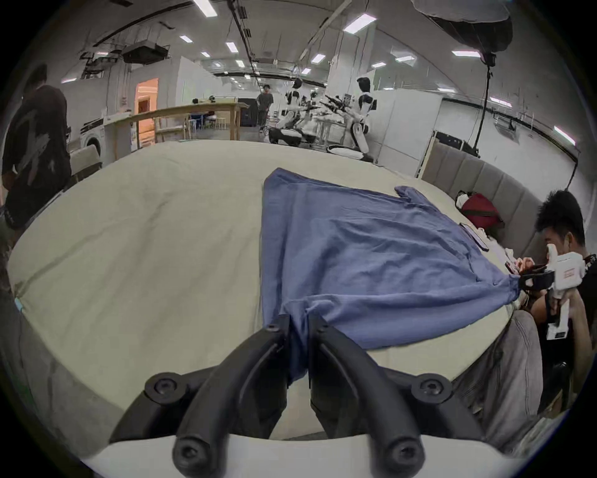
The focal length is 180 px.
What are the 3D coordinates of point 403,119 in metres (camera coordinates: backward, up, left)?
(-2.254, 2.100, -1.816)

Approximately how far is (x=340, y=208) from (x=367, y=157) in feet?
8.14

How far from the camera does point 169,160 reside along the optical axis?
0.50 m

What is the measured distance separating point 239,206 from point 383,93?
13.381 ft

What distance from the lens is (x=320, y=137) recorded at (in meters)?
4.10

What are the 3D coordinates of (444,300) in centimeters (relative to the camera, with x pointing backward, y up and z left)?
(-17.3, -8.1, -19.4)

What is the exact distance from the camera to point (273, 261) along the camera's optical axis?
0.19 metres

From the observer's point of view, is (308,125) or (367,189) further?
(308,125)

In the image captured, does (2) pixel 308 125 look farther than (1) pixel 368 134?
Yes

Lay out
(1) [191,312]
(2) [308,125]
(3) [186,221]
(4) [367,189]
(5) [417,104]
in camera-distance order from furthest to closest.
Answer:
(2) [308,125] > (5) [417,104] > (4) [367,189] > (3) [186,221] > (1) [191,312]

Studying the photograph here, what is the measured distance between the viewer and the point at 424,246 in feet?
0.92

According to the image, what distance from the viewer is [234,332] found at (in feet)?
0.43

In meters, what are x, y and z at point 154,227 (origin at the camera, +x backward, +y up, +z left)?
(-0.212, 0.019, 0.220)

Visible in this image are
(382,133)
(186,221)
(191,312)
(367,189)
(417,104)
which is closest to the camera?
(191,312)

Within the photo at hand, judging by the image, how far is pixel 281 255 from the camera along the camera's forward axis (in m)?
0.20

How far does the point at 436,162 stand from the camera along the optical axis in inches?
37.83

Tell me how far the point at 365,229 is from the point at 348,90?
6.20m

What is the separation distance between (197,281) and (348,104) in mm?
2652

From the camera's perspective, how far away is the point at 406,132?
2280 millimetres

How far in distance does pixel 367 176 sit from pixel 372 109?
7.260 ft

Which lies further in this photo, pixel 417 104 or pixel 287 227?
pixel 417 104

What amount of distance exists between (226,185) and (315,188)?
0.21 meters

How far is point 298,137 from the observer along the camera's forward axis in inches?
130.24
